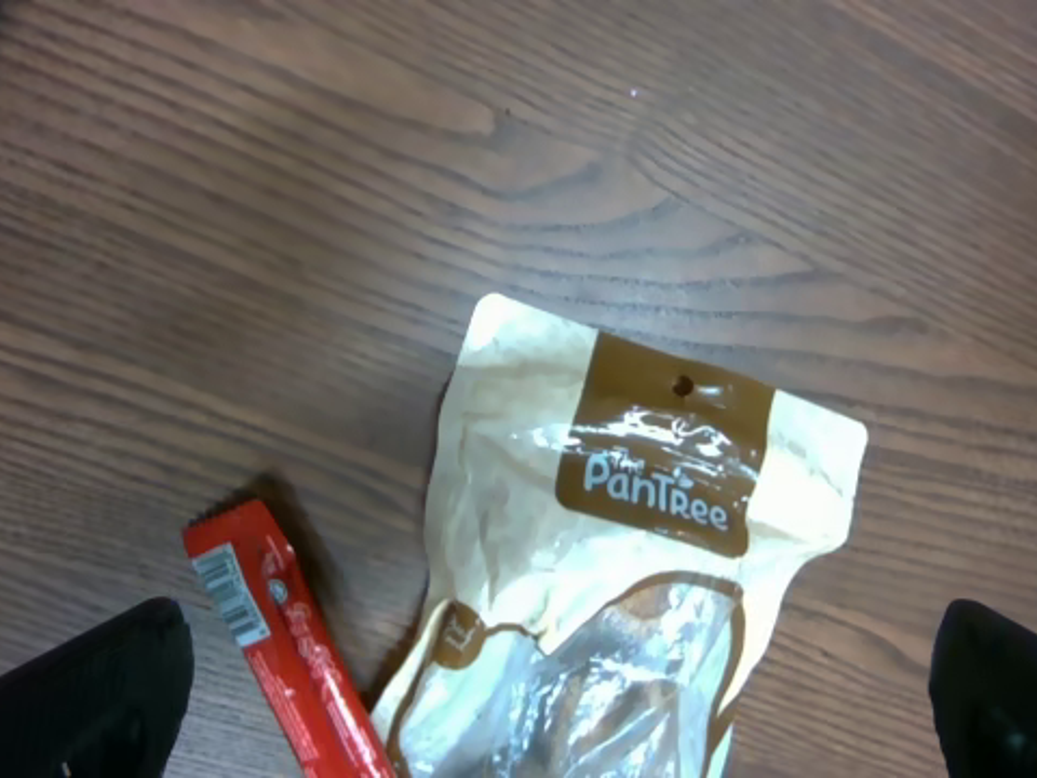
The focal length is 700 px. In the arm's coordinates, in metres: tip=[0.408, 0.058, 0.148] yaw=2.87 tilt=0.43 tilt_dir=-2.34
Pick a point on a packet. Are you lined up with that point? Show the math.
Packet: pixel (644, 483)
Spot straight below the gripper: (461, 458)
Offset right in the picture: about 0.059 m
Offset up in the picture: about -0.008 m
Picture right, in the arm's axes = (cos(yaw), sin(yaw)) = (cos(2.87), sin(2.87)) = (-0.963, 0.268)
Picture up, in the arm's axes = (-sin(yaw), cos(yaw)) = (-0.268, -0.963)
Move = offset right * picture right + offset up * picture up = 0.059 * (-0.963, 0.268) + (-0.008) * (-0.268, -0.963) = (-0.055, 0.024) m
Goal = tip + move = (0.408, 0.058) + (-0.055, 0.024) = (0.353, 0.082) m
Length of the move = sqrt((-0.055)^2 + 0.024^2) = 0.060 m
Lined up (within 0.02 m)? 0.060 >= 0.02, so no
